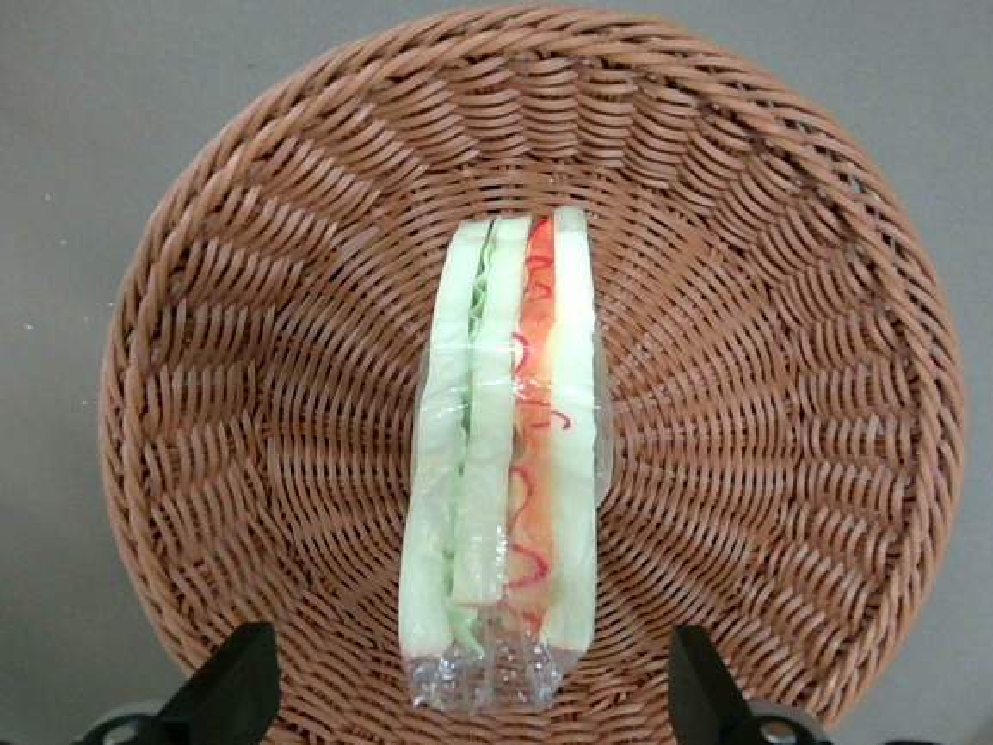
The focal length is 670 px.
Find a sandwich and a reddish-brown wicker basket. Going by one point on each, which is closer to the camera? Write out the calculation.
Sandwich: at (505, 446), depth ≈ 17.8 cm
Reddish-brown wicker basket: at (214, 362), depth ≈ 24.6 cm
Depths: 17.8 < 24.6
Answer: sandwich
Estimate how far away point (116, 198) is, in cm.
26.2
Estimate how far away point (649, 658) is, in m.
0.285
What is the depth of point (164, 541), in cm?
24.0
